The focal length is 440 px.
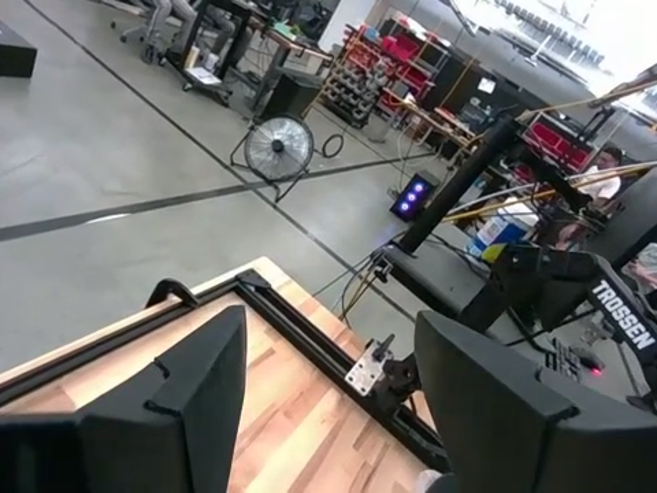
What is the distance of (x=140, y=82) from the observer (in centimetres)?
387.2

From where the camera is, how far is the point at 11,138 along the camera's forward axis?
231.8cm

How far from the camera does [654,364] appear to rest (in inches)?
20.29

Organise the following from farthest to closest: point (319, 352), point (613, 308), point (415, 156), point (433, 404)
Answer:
point (415, 156), point (319, 352), point (613, 308), point (433, 404)

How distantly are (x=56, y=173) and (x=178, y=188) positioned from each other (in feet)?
2.37

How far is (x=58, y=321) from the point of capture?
159.0 centimetres

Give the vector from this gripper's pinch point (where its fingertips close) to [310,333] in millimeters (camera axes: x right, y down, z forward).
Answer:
(-41, 155, 784)

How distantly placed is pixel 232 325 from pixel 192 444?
0.03 m

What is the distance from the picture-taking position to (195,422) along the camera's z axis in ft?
0.21

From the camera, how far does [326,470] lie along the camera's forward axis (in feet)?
2.20

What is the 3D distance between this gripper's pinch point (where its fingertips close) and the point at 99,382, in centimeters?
59.0

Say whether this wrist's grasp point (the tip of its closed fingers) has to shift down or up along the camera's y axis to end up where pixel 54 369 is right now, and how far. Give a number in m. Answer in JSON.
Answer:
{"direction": "down", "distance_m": 0.141}

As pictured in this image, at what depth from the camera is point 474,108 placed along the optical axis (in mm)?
4889

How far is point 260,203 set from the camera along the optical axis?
3.23 meters

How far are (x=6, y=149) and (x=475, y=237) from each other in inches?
93.04

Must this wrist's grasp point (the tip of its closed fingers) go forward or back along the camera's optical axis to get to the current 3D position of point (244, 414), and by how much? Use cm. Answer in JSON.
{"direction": "forward", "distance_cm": 56.1}

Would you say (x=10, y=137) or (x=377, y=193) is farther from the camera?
(x=377, y=193)

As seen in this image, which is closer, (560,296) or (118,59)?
(560,296)

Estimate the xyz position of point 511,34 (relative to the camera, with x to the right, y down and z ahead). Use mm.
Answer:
(1885, -2196, 4738)

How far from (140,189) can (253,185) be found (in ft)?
3.28

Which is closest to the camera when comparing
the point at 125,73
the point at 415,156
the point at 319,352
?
the point at 319,352

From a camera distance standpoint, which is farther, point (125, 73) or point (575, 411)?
point (125, 73)

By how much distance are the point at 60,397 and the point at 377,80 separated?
5.09 metres

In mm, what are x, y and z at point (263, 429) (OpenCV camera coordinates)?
(-101, 280, 668)

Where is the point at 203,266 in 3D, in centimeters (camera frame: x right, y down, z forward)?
(-67.2, 10.6, 232.3)

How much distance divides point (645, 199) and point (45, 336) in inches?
71.51

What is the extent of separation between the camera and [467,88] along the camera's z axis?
4862mm
